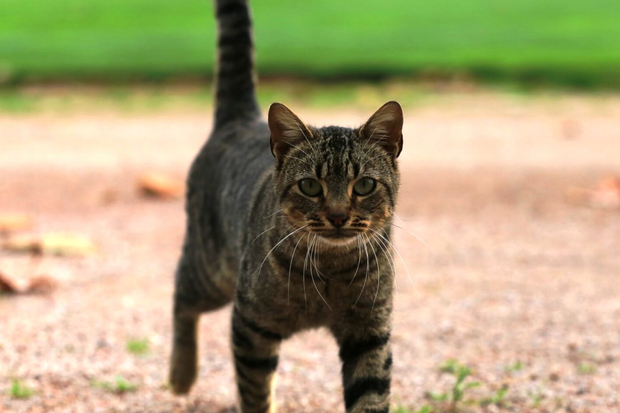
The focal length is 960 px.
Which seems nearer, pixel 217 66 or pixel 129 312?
pixel 217 66

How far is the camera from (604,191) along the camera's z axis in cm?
736

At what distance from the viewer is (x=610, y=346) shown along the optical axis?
4.30m

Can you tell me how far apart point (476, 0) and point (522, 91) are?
9510 mm

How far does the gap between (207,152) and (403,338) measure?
131 centimetres

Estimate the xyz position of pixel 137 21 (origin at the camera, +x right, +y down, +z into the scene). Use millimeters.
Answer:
(-3392, -3629, 19025)

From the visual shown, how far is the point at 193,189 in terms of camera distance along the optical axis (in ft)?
13.1

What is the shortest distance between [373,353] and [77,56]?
12596 mm

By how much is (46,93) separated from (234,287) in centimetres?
1010

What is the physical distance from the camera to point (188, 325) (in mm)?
3865

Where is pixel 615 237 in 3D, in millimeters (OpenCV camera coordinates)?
(1998, 206, 6321)

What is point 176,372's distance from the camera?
3.80 metres

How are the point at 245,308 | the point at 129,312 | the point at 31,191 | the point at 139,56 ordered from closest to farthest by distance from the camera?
the point at 245,308, the point at 129,312, the point at 31,191, the point at 139,56

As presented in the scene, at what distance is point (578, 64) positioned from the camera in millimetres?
13298

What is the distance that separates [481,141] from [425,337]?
5.76 metres

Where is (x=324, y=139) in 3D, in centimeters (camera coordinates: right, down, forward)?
(5, -21, 302)

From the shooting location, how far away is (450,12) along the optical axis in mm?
19537

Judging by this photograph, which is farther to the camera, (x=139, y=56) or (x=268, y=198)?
(x=139, y=56)

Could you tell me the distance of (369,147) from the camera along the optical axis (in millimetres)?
3046

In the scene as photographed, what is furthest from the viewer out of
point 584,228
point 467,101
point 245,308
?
point 467,101

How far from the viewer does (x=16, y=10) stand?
798 inches

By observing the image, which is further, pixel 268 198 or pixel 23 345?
pixel 23 345

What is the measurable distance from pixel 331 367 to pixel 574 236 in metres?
2.77
